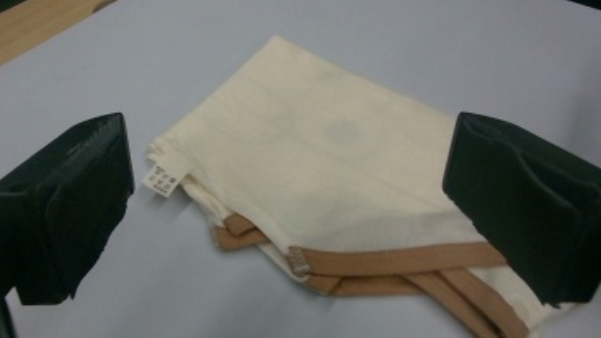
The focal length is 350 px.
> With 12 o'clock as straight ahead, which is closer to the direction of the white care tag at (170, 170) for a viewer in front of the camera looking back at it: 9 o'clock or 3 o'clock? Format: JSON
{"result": "3 o'clock"}
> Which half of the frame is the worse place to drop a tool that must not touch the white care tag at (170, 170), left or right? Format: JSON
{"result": "left"}
